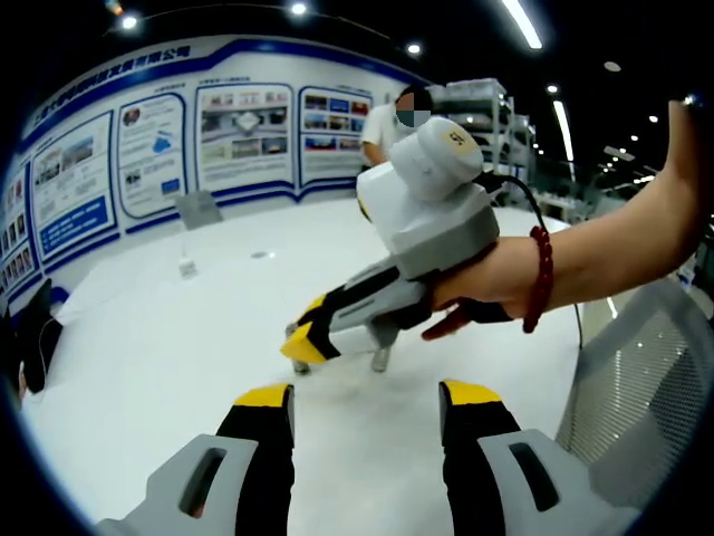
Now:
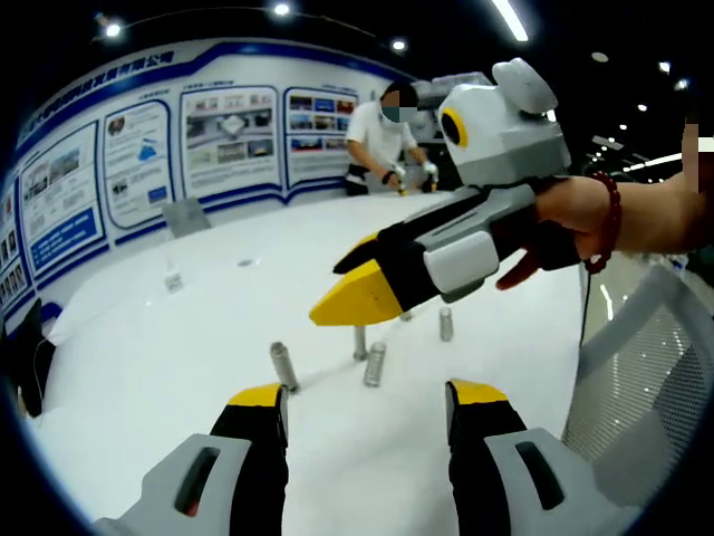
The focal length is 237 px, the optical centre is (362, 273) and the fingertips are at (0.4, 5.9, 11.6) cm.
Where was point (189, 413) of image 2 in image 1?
[194, 404]
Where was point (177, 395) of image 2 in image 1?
[184, 381]
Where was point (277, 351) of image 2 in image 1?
[290, 332]
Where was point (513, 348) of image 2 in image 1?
[511, 349]
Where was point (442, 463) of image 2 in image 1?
[437, 462]
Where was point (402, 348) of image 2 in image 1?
[404, 344]
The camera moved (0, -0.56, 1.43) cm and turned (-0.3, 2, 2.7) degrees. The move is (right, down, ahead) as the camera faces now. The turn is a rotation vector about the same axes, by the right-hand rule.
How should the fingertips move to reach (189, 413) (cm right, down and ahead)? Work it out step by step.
Same point in image 1: (194, 404)
Lens distortion: too large to triangulate
Depth by eye: about 15.5 cm
Right of the camera: about -17.1 cm
Down from the camera: about 13.8 cm
Offset = (right, down, depth) - fingertips = (-17.1, 13.8, 15.5) - (0.4, 5.9, 11.6) = (-17.5, 7.9, 3.9) cm
Between the fingers? no
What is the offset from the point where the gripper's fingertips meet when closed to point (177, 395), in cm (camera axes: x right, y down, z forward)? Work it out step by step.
Same point in image 1: (184, 381)
Lens distortion: too large to triangulate
Depth by eye: about 17.0 cm
Right of the camera: about -19.8 cm
Down from the camera: about 13.1 cm
Offset = (right, down, depth) - fingertips = (-19.8, 13.1, 17.0) - (0.4, 5.9, 11.6) = (-20.2, 7.2, 5.4) cm
Between the fingers? no
